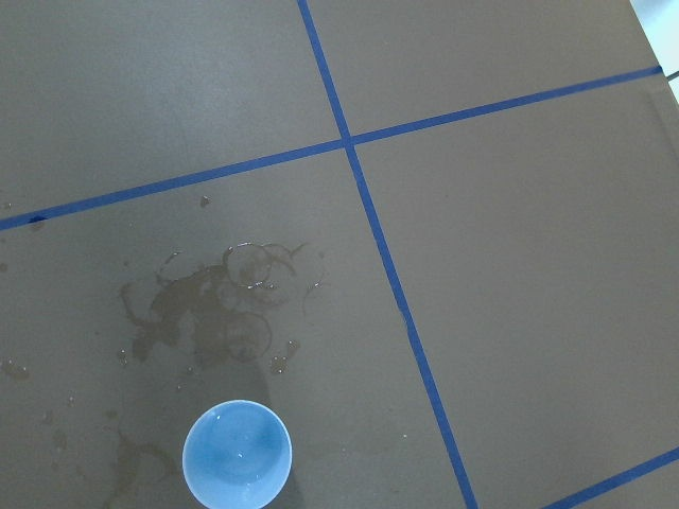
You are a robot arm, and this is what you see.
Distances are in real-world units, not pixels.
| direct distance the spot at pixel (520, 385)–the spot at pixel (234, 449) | 27.4 cm |
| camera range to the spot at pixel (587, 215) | 52.8 cm |
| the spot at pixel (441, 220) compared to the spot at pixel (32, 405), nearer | The spot at pixel (32, 405) |
